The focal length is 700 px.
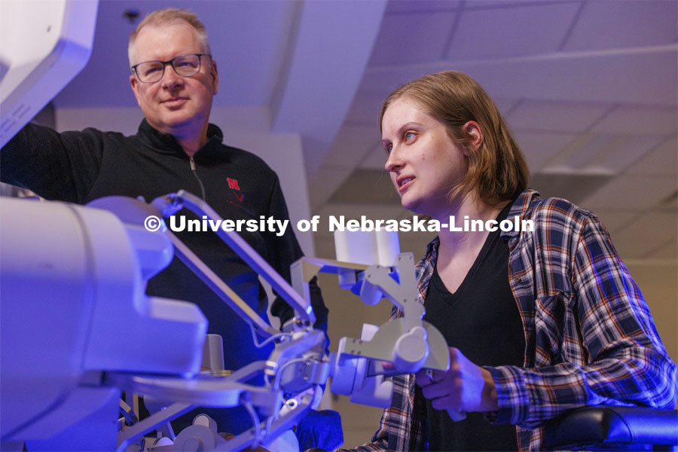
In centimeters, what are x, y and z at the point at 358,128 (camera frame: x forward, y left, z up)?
(501, -14, 70)

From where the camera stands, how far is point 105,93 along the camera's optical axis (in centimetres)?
368

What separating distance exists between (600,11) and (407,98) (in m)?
2.70

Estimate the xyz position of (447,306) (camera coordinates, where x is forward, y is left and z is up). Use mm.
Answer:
(1344, -208, -156)

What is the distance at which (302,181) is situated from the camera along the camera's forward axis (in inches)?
155

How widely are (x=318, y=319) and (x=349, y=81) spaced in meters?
2.11

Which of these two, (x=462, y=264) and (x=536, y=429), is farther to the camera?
(x=462, y=264)

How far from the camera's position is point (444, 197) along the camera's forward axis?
1.40 meters

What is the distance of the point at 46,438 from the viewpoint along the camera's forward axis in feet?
2.44

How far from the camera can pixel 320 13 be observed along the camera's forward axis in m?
3.20

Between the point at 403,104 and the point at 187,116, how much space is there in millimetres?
646

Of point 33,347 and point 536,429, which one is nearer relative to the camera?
point 33,347

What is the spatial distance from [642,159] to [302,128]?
3170 mm

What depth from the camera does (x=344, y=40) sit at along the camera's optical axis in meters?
3.34

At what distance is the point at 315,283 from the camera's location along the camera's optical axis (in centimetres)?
190

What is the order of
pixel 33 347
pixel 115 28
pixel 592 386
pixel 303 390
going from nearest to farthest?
1. pixel 33 347
2. pixel 303 390
3. pixel 592 386
4. pixel 115 28

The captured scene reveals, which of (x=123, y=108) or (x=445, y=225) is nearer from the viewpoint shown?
(x=445, y=225)

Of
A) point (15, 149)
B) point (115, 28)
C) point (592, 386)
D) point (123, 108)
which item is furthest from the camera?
point (123, 108)

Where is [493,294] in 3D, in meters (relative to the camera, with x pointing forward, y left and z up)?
(1.27, -0.28, -0.13)

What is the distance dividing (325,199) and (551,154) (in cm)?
199

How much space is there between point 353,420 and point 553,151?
11.1 ft

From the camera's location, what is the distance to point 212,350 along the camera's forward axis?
3.57 ft

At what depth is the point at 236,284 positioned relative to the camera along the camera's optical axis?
1725 mm
